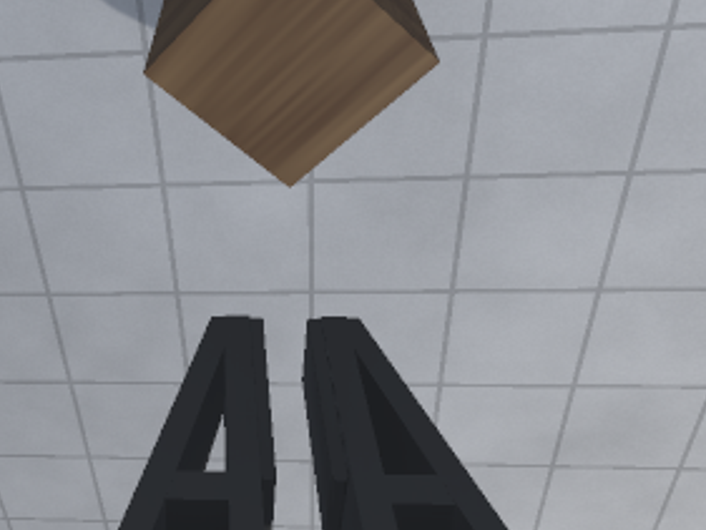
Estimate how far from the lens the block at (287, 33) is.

4.9 in

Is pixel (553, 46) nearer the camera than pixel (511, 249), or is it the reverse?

pixel (553, 46)

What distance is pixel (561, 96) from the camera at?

7.1 in

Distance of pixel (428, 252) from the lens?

8.1 in

